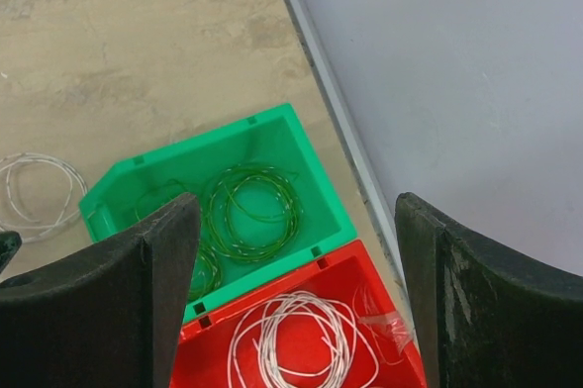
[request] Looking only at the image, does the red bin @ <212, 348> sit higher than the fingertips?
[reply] No.
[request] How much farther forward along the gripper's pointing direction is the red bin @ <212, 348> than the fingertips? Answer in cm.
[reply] About 1.2 centimeters.
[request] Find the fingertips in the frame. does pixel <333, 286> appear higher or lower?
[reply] Lower.
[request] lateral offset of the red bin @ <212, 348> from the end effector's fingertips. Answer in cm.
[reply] 7.0 centimeters to the left.
